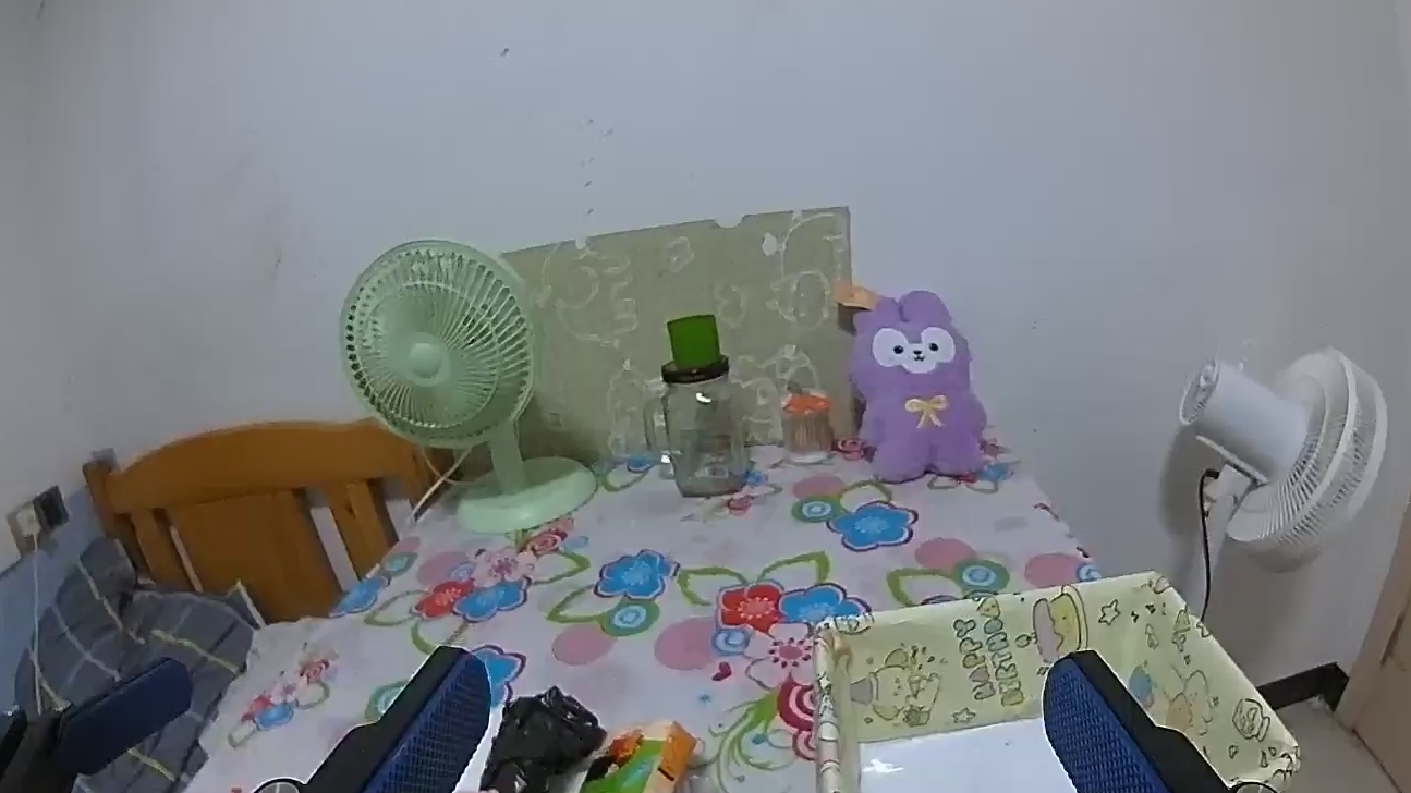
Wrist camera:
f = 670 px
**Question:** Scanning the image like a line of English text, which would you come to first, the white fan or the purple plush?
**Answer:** the purple plush

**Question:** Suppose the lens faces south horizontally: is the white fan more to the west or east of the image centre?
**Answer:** west

